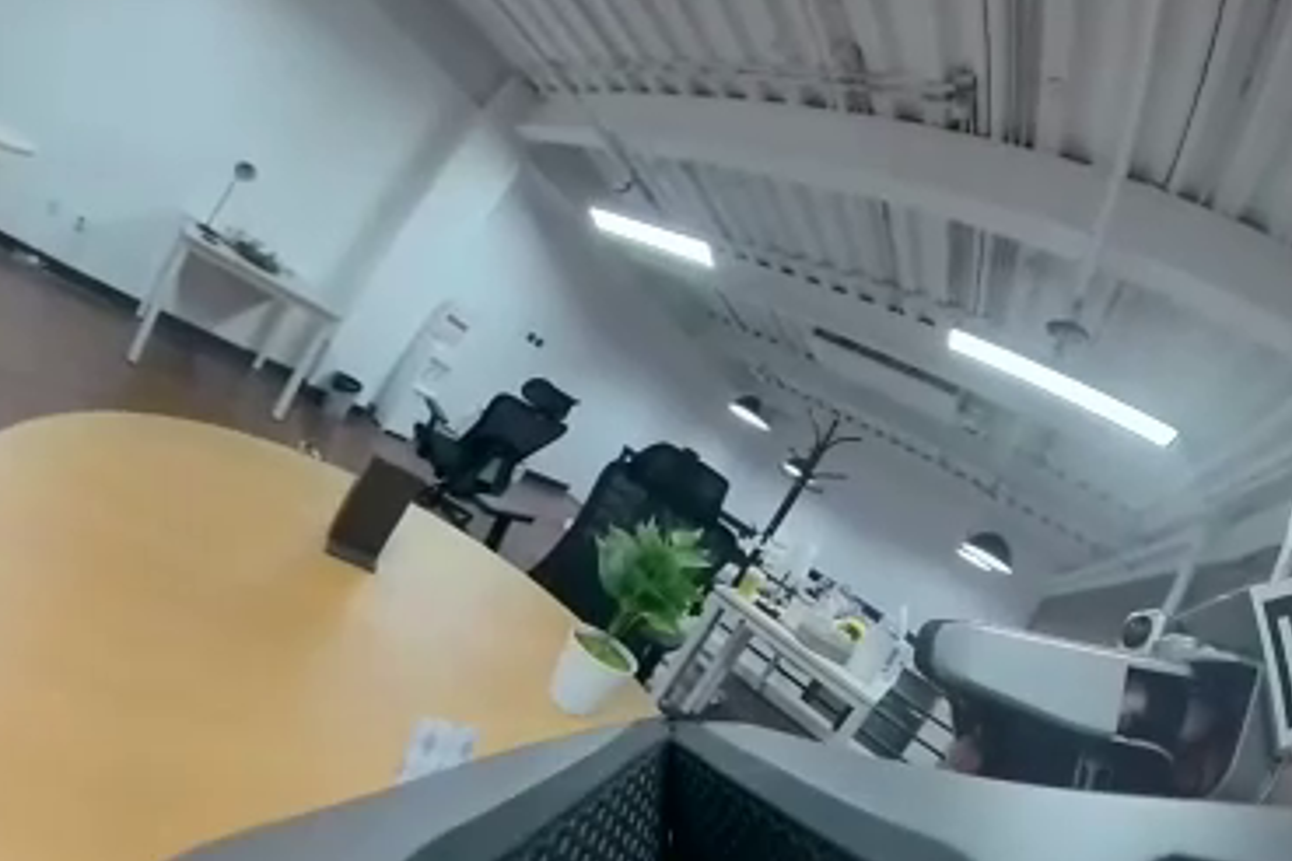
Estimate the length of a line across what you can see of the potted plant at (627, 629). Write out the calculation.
Physical span ≈ 25.9 cm
Edges: (605, 700), (661, 527)
Span in pixels = √((661 - 605)² + (700 - 527)²) = 182 px
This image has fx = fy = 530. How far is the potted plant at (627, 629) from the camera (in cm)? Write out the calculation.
Distance from the camera = focal length × physical span / span in pixels = 530 × 25.9 / 182 = 75.4 cm
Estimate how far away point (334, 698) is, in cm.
45.1
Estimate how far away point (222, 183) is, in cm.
260.6
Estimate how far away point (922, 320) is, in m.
3.877
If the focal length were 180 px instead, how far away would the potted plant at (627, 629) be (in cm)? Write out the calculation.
Distance from the camera = focal length × physical span / span in pixels = 180 × 25.9 / 182 = 25.6 cm
